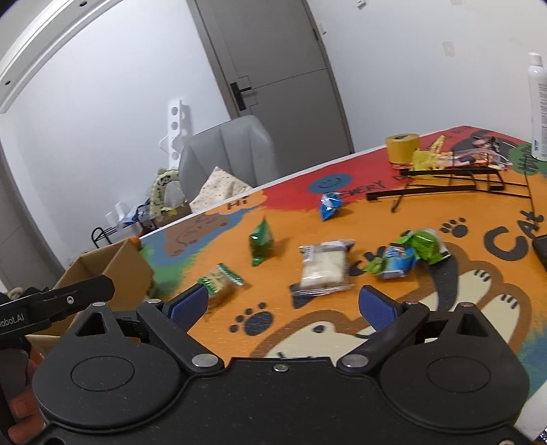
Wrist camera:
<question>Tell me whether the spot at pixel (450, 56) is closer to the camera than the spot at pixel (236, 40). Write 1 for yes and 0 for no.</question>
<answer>1</answer>
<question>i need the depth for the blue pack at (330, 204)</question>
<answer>That's 40.0 centimetres.</answer>
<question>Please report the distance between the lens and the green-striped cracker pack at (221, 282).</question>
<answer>That's 32.2 centimetres.</answer>
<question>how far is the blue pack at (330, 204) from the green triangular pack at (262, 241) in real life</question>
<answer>Best guess: 12.7 centimetres.</answer>
